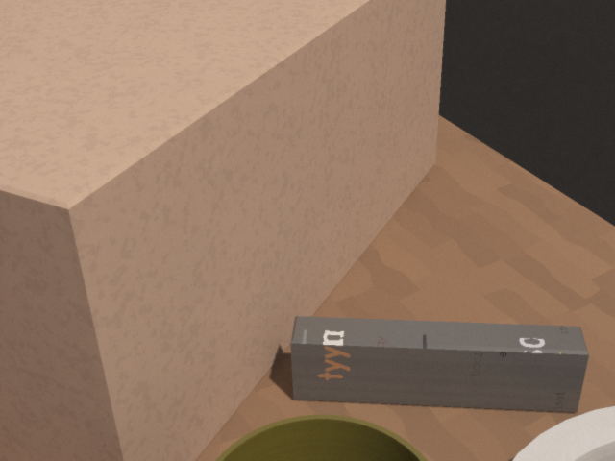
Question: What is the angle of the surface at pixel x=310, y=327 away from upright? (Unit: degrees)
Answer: 90°

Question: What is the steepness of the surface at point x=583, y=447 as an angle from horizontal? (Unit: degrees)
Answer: 1°

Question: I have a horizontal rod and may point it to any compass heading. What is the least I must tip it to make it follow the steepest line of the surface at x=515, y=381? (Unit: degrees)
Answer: 90°

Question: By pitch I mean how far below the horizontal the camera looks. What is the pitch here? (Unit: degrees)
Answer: 33°

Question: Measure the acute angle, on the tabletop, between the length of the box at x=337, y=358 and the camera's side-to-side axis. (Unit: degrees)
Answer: 5°

